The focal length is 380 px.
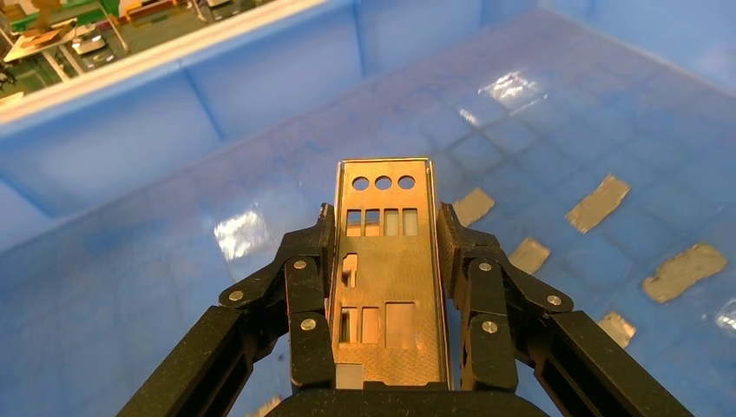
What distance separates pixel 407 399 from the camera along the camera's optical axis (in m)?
0.069

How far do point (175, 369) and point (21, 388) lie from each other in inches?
7.74

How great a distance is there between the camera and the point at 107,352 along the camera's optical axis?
0.208m

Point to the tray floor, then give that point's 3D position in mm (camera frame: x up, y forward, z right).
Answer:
(174,287), at (-45, 227, -118)

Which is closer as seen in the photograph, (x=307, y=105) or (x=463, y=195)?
(x=463, y=195)

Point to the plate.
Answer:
(386, 278)

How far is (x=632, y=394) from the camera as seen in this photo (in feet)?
0.249

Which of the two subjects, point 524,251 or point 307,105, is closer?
point 524,251

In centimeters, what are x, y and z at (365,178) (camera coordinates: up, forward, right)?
(1.7, 18.4, -0.2)

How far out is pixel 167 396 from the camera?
2.92 inches

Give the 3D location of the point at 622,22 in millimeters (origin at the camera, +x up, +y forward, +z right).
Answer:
(154, 301, 204)

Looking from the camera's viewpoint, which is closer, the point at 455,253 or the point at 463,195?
the point at 455,253

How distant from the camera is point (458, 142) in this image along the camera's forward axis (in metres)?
0.274

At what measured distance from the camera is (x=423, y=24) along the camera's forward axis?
1.021ft

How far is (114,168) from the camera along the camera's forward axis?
0.262 m

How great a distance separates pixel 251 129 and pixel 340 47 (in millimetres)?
93

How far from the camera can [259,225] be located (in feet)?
0.813

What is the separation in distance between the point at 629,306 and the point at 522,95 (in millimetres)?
176

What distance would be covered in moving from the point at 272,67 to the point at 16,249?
21.7 centimetres
